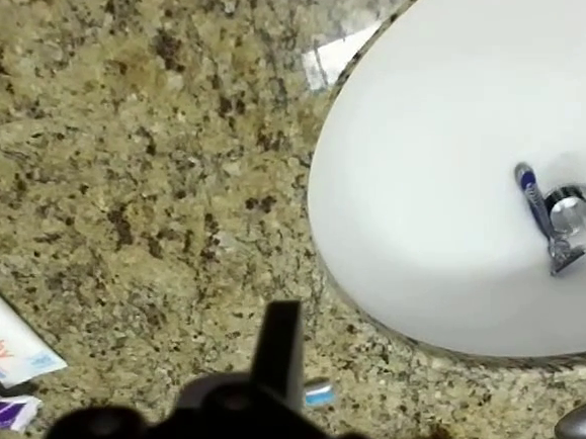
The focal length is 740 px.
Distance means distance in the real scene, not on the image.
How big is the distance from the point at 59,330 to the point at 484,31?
0.381 meters

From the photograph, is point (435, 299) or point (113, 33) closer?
point (113, 33)

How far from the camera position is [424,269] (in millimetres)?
572

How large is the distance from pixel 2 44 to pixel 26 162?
0.079 metres

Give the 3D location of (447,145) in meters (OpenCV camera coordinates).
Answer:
(0.108, -0.052, 0.509)

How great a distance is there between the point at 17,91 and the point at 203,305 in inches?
7.82

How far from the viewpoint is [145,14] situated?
0.455m

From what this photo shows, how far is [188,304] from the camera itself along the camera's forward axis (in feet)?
1.879

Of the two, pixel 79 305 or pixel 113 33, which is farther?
pixel 79 305

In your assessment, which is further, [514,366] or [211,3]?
[514,366]

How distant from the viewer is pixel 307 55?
46.5cm

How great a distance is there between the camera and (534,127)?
50.6 cm

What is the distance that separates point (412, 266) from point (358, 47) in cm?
18.7

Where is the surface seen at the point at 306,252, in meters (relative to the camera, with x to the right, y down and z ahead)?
(0.010, 0.024, 0.546)

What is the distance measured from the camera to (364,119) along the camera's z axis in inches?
19.33

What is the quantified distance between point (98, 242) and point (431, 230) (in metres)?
0.241

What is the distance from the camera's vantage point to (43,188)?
0.521 meters

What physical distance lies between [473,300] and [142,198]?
267mm

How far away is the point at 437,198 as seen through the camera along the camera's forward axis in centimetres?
53.4

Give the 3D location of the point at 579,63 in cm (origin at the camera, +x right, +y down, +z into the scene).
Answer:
(19.0, -10.4, 47.8)

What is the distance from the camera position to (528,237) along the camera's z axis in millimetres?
559
